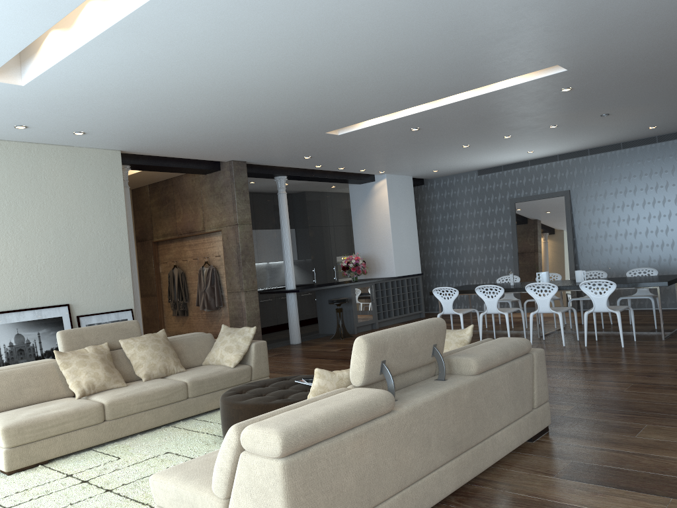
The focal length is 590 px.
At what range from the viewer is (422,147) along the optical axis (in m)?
9.15

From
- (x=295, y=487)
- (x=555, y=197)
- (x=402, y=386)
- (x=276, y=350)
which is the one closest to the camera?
(x=295, y=487)

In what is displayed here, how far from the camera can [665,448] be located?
3621 millimetres

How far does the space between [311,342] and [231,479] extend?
7.57m

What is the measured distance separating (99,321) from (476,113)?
522 centimetres

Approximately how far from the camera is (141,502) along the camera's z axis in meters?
3.47

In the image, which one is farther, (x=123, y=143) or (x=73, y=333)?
(x=123, y=143)

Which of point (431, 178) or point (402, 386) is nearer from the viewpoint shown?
point (402, 386)

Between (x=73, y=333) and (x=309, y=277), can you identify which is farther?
(x=309, y=277)

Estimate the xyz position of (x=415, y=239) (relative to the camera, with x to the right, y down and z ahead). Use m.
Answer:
(1.62, -0.31, 12.30)

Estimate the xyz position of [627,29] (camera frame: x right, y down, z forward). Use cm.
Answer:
(235, -183, 477)

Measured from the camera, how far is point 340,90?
5.72 metres

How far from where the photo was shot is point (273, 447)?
2282 mm

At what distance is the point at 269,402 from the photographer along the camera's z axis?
4.29 metres

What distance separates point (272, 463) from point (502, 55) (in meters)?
4.18

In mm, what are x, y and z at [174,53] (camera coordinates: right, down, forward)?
(-1227, -1499, 4380)

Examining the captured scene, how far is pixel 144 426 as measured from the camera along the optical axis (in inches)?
197

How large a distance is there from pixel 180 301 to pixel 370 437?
7.73 metres

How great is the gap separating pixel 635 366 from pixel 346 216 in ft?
29.4

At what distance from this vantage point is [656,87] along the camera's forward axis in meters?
6.77

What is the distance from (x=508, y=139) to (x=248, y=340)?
5502mm

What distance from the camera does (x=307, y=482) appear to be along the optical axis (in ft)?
7.66

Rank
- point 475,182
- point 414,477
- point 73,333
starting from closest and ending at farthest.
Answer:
point 414,477, point 73,333, point 475,182
